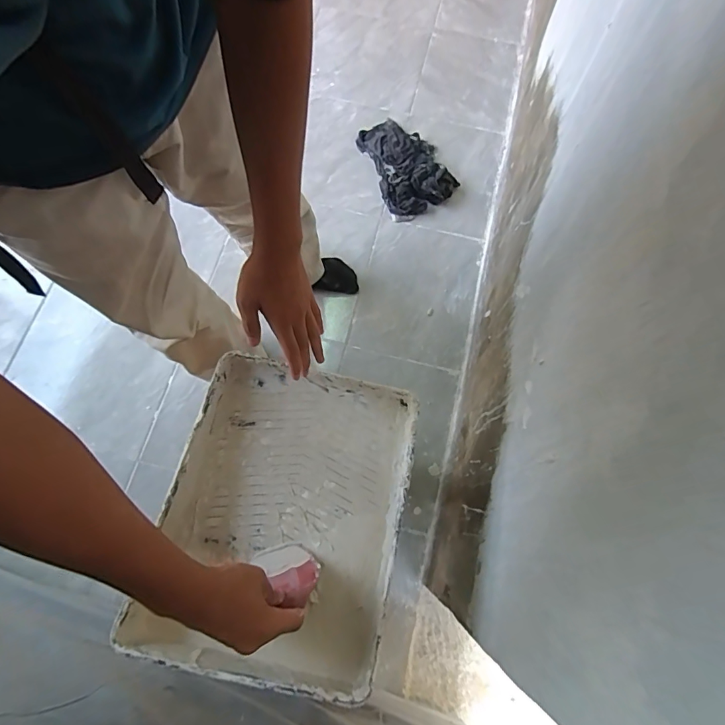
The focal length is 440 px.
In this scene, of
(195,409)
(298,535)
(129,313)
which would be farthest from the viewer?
(195,409)

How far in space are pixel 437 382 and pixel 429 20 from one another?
1.281m

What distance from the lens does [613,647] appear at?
0.276 meters

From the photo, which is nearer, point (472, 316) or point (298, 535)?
point (298, 535)

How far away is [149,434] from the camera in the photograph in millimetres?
1036

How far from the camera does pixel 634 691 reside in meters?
0.250

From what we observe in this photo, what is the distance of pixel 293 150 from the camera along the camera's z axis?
408 mm

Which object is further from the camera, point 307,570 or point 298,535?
point 298,535

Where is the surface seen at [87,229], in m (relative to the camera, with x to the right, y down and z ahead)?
(-0.309, -0.149, 0.491)

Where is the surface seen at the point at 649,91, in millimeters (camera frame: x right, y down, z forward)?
(282, -267, 431)

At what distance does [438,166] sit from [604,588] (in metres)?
1.169

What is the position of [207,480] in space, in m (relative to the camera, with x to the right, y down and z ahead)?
(-0.199, 0.151, 0.559)

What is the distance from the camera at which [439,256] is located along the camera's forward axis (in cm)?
121.0

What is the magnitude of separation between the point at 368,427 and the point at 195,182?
429 millimetres

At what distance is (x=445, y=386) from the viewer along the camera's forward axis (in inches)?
42.88

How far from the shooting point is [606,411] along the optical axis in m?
0.356

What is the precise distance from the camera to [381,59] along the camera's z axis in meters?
1.410

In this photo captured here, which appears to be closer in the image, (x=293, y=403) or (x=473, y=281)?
(x=293, y=403)

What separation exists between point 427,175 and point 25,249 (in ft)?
3.294

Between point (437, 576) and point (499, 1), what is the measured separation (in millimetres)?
1873

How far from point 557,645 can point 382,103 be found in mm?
1448

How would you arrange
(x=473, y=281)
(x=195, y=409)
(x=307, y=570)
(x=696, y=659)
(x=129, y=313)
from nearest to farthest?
(x=696, y=659) → (x=307, y=570) → (x=129, y=313) → (x=195, y=409) → (x=473, y=281)

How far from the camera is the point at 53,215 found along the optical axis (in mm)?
458
